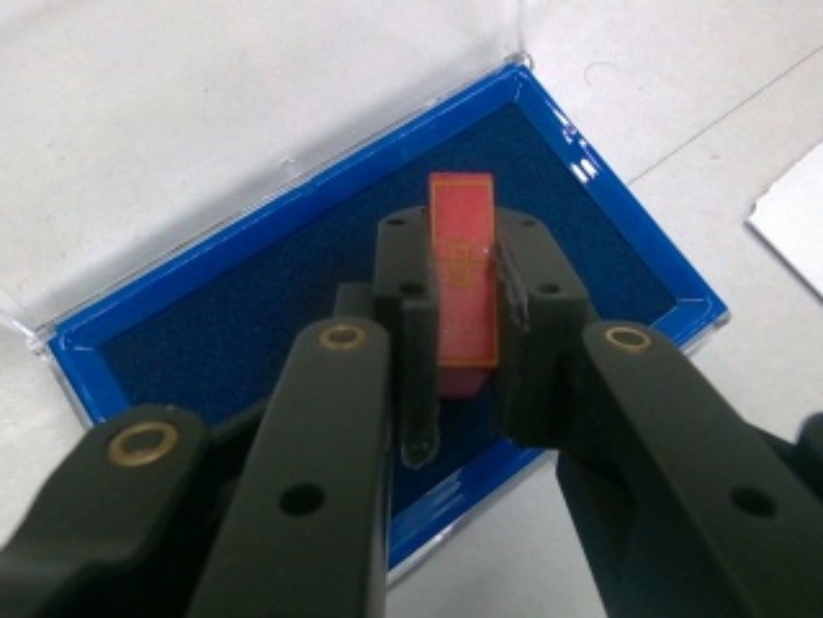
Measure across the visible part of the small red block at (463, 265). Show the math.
True span ≈ 3.8 cm
Endpoints: (460, 172), (468, 368)
Span in pixels = √((468 − 460)² + (368 − 172)²) = 196 px
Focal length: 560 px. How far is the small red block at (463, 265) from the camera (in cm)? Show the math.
Distance from the camera = focal length × true span / span in pixels = 560 × 3.8 / 196 = 10.9 cm
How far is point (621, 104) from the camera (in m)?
0.16
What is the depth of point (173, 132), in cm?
15.2
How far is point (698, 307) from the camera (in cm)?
13.1
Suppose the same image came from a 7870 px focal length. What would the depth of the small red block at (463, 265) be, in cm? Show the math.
Distance from the camera = focal length × true span / span in pixels = 7870 × 3.8 / 196 = 152.6 cm
